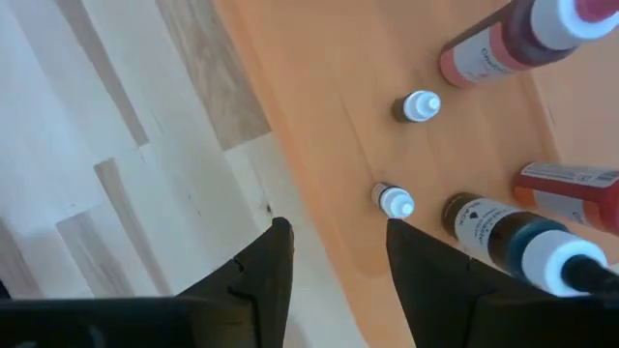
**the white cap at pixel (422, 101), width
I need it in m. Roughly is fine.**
0.02 m

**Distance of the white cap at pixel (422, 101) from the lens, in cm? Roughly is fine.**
18 cm

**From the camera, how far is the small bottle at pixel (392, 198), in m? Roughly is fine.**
0.19 m

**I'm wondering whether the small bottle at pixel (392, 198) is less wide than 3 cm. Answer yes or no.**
yes

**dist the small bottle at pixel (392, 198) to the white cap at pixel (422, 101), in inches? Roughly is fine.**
2 in

